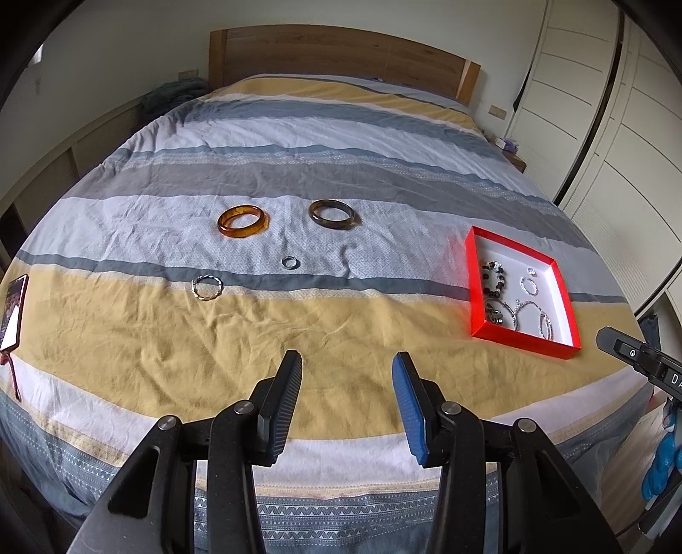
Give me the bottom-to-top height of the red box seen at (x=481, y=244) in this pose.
Approx. 1.1 inches
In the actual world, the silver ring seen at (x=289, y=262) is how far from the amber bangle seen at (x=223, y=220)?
Approx. 5.5 inches
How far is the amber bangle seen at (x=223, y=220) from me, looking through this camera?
Approx. 14.4 inches
